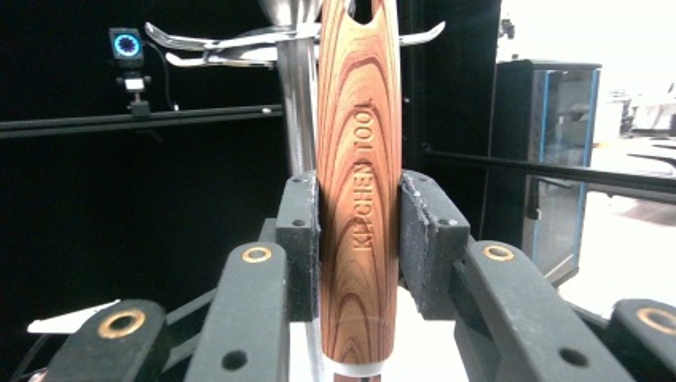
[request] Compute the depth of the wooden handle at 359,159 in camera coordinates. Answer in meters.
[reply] 0.098 m
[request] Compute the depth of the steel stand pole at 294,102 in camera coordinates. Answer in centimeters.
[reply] 16.6 cm
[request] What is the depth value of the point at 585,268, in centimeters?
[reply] 185.6 cm
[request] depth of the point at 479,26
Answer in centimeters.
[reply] 109.6 cm
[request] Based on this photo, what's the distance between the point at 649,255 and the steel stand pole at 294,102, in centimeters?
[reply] 252.9 cm
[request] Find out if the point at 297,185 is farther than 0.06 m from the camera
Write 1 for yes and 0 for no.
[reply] 1
